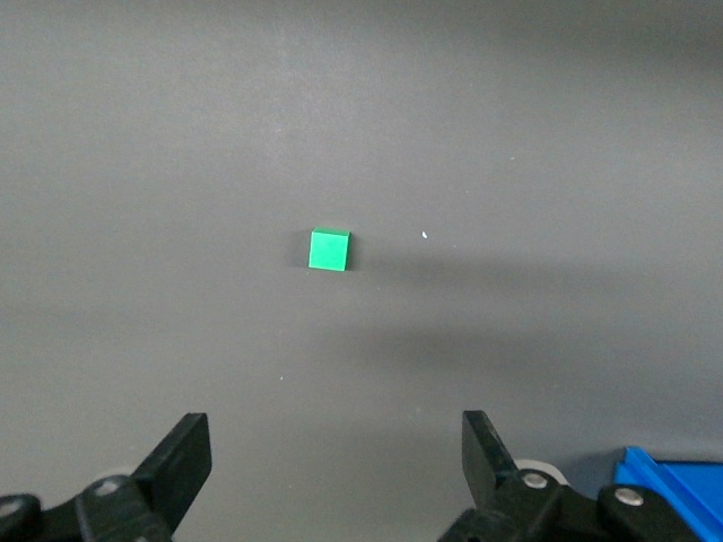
Prompt: What gripper opening do I need for the green cube near (330, 243)? Use inches.
Response: Roughly 1.4 inches.

